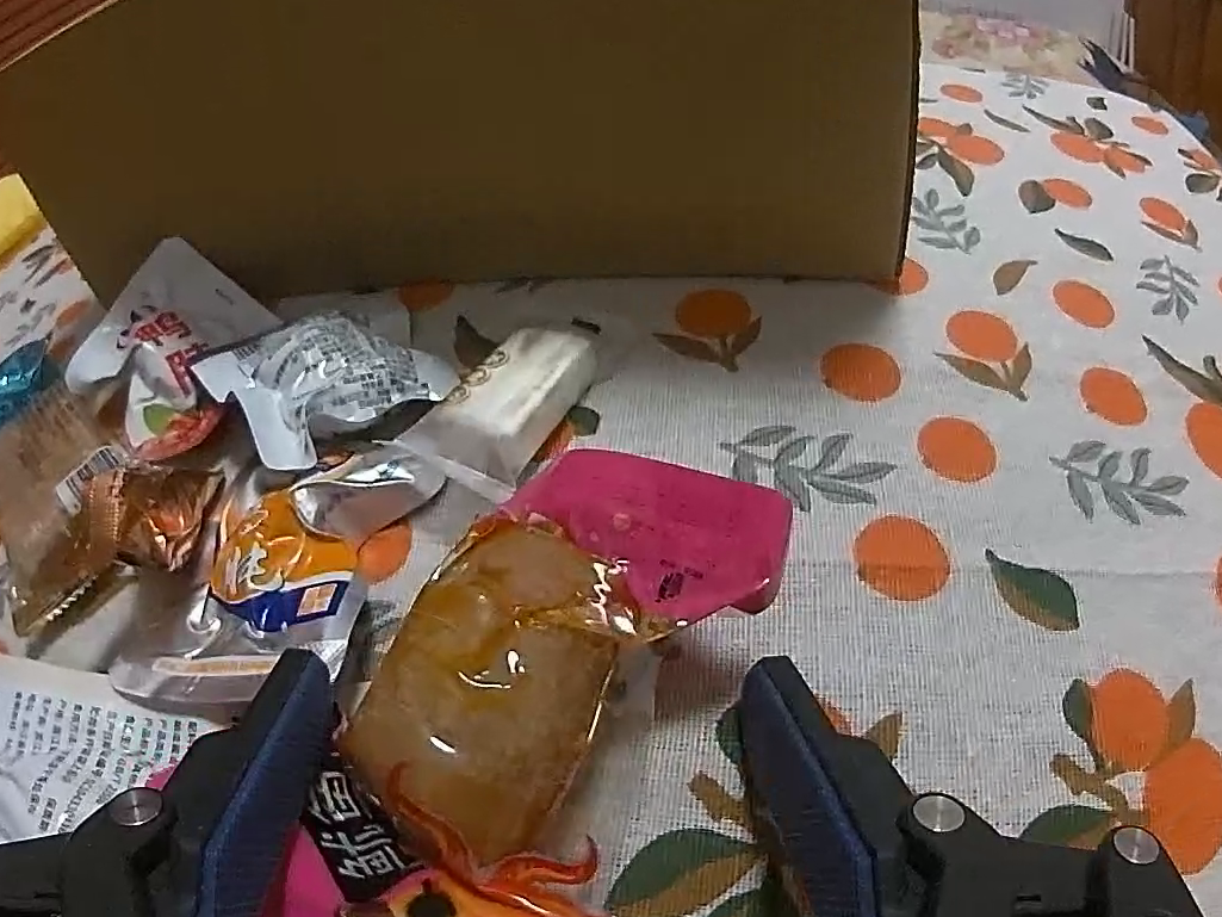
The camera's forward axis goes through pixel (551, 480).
so where's the pink packet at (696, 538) relative to the camera? x, y, z please, in cm, axes x right, y down, z forward. Answer: [2.6, 1.1, 11.6]
